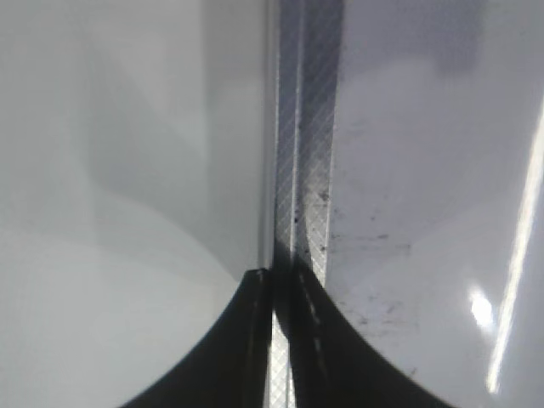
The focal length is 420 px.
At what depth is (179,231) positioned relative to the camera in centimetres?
11.2

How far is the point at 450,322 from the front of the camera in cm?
13.2

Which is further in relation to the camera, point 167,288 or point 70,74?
point 167,288

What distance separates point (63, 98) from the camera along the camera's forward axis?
97 mm

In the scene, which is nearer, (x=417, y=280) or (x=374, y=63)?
(x=374, y=63)

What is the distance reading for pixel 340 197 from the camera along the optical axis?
113 mm

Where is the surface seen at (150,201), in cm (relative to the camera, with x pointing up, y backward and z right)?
(-0.3, -10.8, -3.1)

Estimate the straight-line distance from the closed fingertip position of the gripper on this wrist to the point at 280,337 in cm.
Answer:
0.9

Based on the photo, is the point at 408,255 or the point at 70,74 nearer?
the point at 70,74

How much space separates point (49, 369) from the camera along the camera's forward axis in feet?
0.391

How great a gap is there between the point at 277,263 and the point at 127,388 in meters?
0.060

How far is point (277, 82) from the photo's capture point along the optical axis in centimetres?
10.2

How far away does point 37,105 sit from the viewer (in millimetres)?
97

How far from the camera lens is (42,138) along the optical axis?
0.326ft

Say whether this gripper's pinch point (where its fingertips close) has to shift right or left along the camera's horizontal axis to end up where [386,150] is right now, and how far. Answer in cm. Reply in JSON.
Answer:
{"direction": "right", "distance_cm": 2.8}

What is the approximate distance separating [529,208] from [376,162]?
0.050m

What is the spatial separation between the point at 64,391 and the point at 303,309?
0.080 m

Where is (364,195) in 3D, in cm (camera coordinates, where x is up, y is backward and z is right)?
(-0.1, -11.4, 2.5)

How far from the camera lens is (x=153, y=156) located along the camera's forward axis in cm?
10.5

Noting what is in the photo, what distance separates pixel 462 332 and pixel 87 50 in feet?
0.438

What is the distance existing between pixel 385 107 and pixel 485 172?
0.117 feet

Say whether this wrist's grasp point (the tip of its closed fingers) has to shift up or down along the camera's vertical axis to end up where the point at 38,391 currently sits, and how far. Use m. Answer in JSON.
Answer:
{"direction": "down", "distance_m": 0.023}

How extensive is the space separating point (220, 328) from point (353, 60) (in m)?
0.069

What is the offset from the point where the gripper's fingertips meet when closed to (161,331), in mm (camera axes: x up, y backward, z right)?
(-5, -1, -34)

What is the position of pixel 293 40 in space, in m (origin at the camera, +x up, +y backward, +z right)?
(0.035, -0.099, 0.005)
